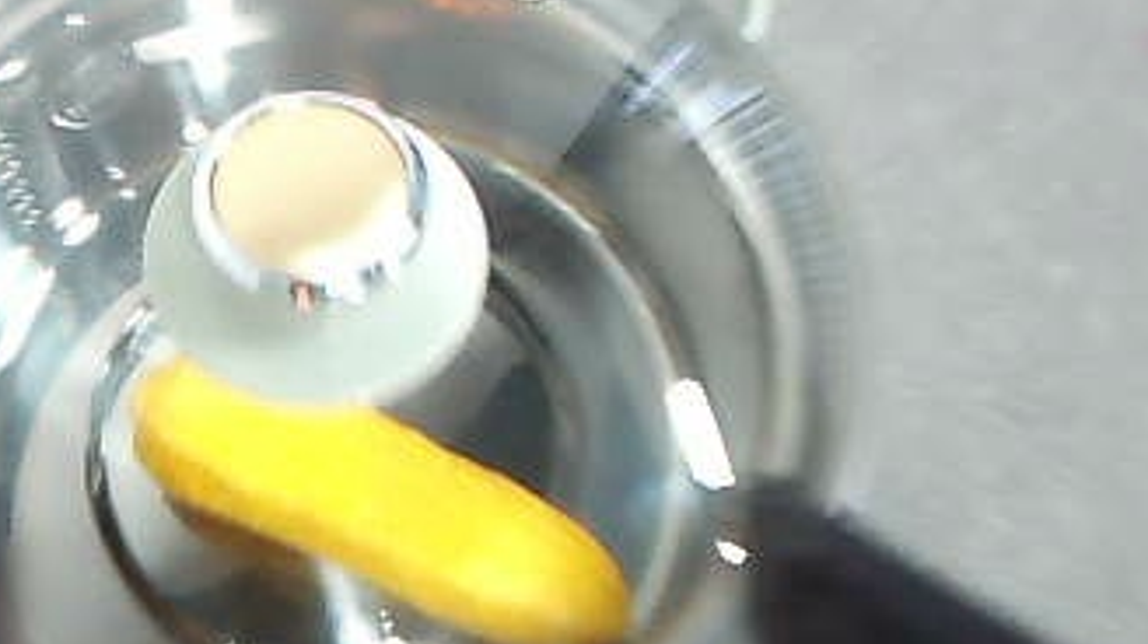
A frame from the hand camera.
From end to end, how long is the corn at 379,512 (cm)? 13.1
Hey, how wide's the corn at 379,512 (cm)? 3.8
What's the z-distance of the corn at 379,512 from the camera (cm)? 37.8
